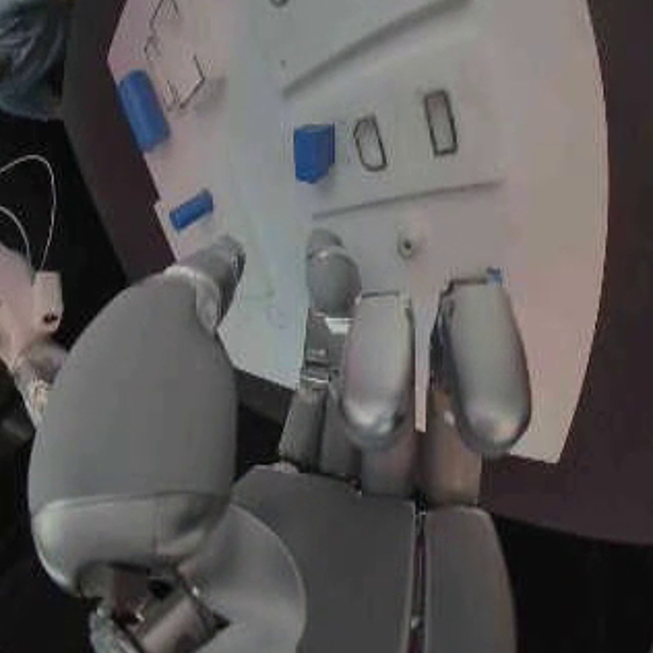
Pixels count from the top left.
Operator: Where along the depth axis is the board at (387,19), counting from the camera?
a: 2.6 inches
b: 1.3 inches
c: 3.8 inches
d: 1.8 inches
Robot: c
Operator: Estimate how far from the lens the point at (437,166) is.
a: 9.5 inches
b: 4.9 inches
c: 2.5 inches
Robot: b
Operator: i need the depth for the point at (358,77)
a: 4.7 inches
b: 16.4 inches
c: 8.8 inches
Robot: a
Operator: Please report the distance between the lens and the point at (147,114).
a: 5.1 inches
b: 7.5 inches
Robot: b
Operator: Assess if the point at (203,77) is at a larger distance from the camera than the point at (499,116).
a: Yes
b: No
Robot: a
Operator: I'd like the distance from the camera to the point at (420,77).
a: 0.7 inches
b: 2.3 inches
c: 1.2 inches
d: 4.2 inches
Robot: d
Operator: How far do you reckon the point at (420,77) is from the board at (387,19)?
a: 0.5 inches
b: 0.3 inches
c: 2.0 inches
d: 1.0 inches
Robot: d
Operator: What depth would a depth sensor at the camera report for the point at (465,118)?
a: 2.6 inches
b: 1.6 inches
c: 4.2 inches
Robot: c
